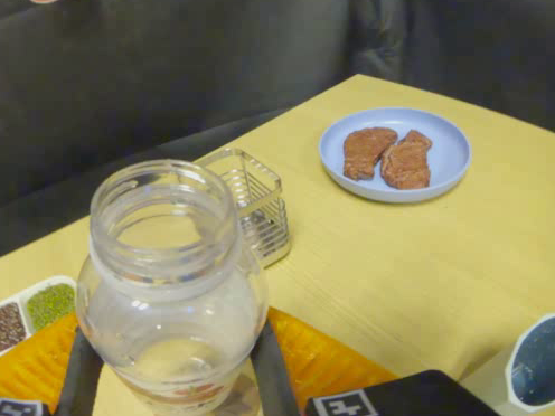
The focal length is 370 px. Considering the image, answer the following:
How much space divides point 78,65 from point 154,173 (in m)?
0.490

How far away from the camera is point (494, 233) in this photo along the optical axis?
353 millimetres

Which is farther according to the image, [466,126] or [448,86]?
[448,86]

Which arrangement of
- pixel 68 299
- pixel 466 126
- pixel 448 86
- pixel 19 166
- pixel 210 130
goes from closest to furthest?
pixel 68 299, pixel 19 166, pixel 466 126, pixel 210 130, pixel 448 86

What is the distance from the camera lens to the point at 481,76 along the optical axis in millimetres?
800

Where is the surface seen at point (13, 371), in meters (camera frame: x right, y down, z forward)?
(-0.073, 0.061, 0.080)

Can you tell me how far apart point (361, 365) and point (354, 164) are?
36.9 cm

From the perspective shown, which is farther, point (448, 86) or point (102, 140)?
point (448, 86)

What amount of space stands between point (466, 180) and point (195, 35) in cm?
48.4

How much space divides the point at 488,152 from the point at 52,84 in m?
0.651

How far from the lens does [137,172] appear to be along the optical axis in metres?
0.094

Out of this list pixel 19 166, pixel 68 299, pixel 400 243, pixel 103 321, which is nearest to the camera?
pixel 103 321

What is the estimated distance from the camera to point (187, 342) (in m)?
0.102

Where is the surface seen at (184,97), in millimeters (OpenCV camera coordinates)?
(-154, -215, 585)

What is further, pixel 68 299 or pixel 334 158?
pixel 334 158

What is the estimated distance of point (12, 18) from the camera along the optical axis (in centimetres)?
34.4

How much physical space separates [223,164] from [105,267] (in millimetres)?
298

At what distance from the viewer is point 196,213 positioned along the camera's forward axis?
97 millimetres

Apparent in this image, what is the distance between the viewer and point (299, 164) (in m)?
0.487

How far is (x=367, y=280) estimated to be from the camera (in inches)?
13.09

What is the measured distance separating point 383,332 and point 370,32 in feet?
2.530

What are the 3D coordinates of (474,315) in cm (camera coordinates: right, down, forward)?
(18.4, 11.3, 28.3)

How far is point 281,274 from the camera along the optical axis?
0.347 m
